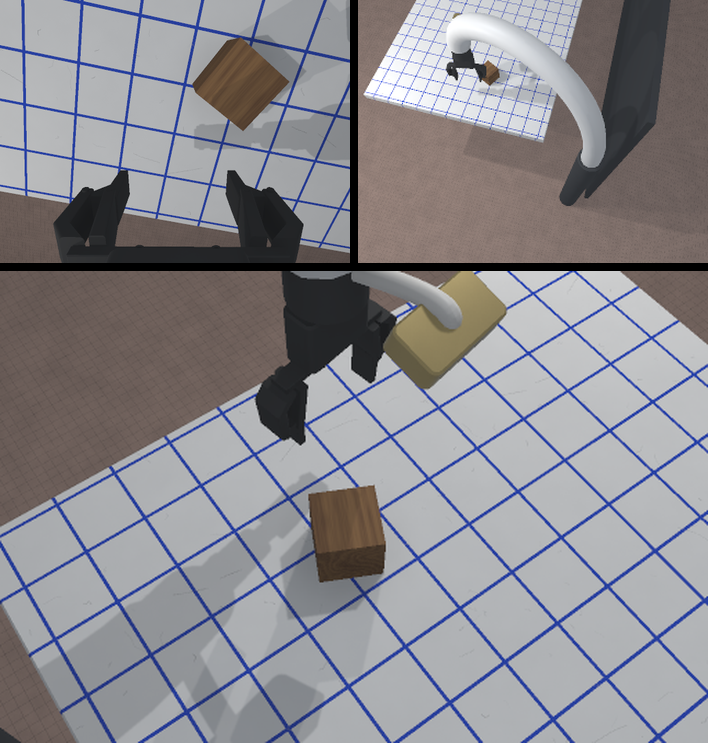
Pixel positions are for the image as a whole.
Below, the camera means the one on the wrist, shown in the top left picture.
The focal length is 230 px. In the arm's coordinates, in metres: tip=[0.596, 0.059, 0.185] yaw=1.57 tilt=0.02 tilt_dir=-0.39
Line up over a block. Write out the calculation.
Block: at (239, 83)
Spot straight below the gripper: (178, 140)
Error right in the picture: about 0.051 m
Error up in the picture: about 0.072 m
Picture right, in the arm's axes = (cos(yaw), sin(yaw)) = (cos(1.57), sin(1.57)) = (0.001, 1.000)
Picture up, in the arm's axes = (-sin(yaw), cos(yaw)) = (-1.000, 0.001)
Move = error right * picture right + error up * picture up = 0.051 * (0.001, 1.000) + 0.072 * (-1.000, 0.001) = (-0.072, 0.051) m
Target = tip + move = (0.596, 0.059) + (-0.072, 0.051) = (0.524, 0.110) m
Length of the move = sqrt((-0.072)^2 + 0.051^2) = 0.088 m
Lined up already (within 0.02 m)? 0.088 >= 0.02, so no
